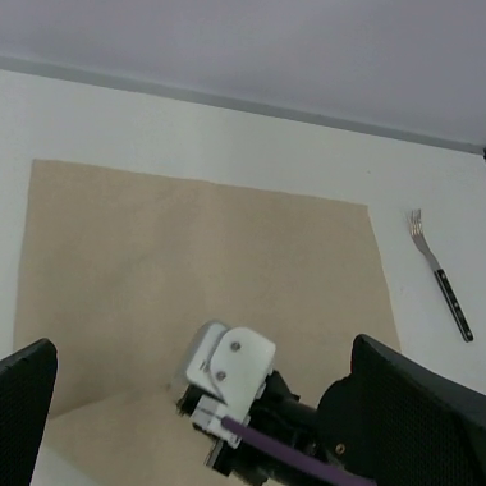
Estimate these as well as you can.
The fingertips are 40.0 centimeters off the table.
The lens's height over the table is 53.6 centimeters.
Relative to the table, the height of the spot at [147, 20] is 9.9 centimeters.
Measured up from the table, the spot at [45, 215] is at 0.0 centimeters.
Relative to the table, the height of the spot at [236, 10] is 14.2 centimeters.
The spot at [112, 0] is 11.4 centimeters above the table.
